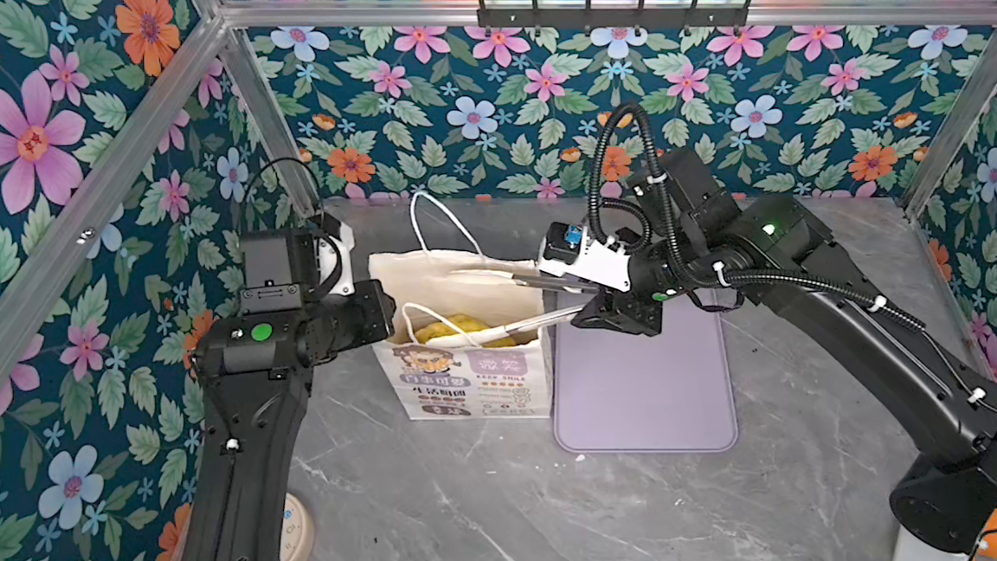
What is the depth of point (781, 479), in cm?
89.2
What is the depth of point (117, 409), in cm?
79.0
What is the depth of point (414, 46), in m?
1.01
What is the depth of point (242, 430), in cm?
45.5
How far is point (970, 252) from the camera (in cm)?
110.9
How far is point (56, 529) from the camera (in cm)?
69.8
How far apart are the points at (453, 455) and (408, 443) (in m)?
0.07
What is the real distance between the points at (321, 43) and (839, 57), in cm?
83.4
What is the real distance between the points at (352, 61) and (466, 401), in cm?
58.2
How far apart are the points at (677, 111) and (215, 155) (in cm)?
75.7
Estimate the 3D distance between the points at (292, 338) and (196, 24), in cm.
66.6
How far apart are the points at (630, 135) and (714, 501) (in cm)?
63.4
